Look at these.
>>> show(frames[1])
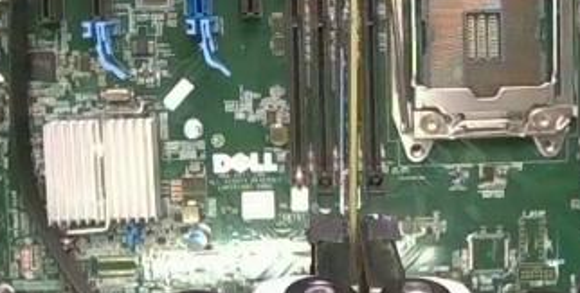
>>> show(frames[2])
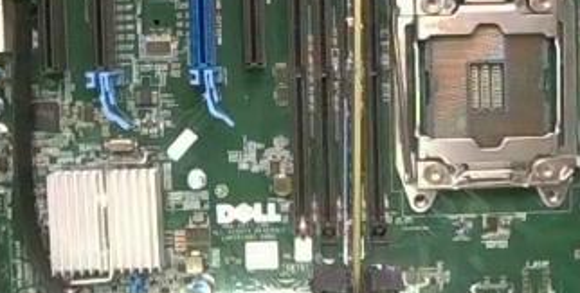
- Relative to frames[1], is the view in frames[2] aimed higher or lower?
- higher
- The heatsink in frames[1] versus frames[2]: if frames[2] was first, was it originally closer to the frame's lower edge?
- yes
